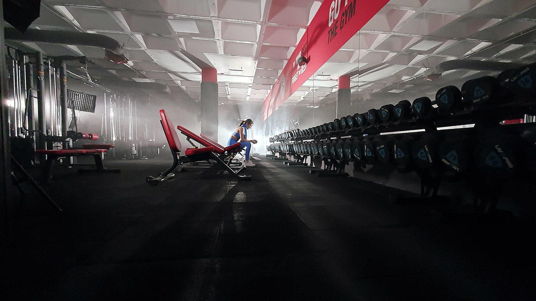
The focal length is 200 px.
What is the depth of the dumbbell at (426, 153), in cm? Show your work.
Edge pixels: (426, 133), (426, 169)
Physical size ≈ 25.4 cm
Size in the image = 169 − 133 = 36 px
Depth = focal length × physical size ÷ size in the image = 200 × 25.4 ÷ 36 = 141.1 cm
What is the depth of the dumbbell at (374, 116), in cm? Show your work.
Edge pixels: (371, 108), (375, 124)
Physical size ≈ 17.5 cm
Size in the image = √((375 − 371)² + (124 − 108)²) = 16 px
Depth = focal length × physical size ÷ size in the image = 200 × 17.5 ÷ 16 = 218.8 cm
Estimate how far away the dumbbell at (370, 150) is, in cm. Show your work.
Edge pixels: (368, 138), (370, 162)
Physical size ≈ 24.0 cm
Size in the image = √((370 − 368)² + (162 − 138)²) = 24 px
Depth = focal length × physical size ÷ size in the image = 200 × 24.0 ÷ 24 = 200.0 cm
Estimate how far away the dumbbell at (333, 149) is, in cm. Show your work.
Edge pixels: (333, 140), (333, 158)
Physical size ≈ 24.5 cm
Size in the image = 158 − 140 = 18 px
Depth = focal length × physical size ÷ size in the image = 200 × 24.5 ÷ 18 = 272.2 cm
